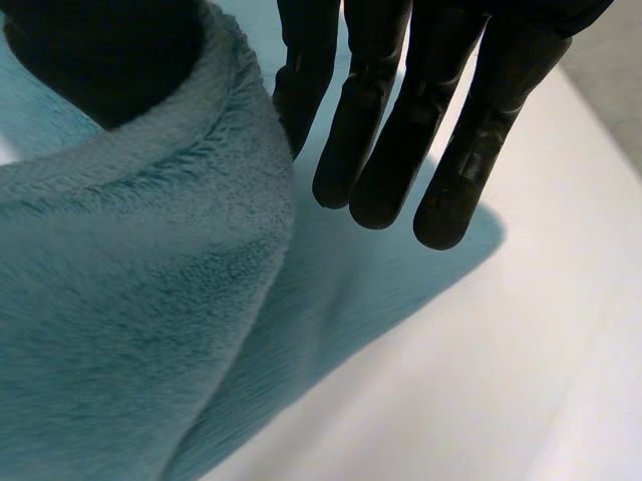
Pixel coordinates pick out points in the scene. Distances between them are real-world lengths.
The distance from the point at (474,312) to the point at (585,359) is 12.9 centimetres.
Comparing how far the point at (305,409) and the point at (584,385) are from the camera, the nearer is the point at (305,409).
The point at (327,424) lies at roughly 20.6 centimetres from the camera.
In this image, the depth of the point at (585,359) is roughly 32.9 centimetres.
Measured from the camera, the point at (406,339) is 24.8 centimetres away.
